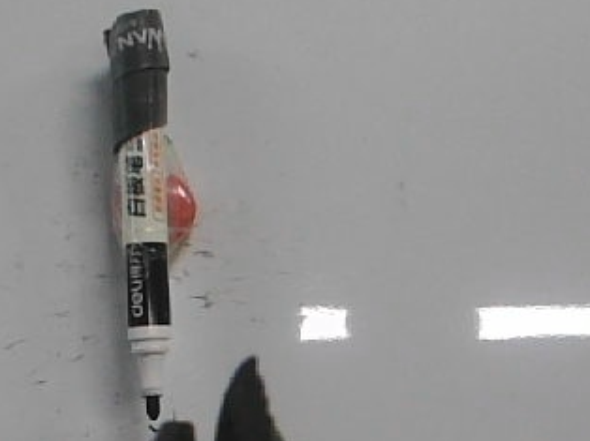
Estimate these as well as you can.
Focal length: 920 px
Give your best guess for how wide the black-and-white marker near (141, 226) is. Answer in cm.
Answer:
1.6 cm.
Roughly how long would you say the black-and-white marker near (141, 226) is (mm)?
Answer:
129 mm.
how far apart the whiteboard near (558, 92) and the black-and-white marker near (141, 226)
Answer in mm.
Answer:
161 mm.
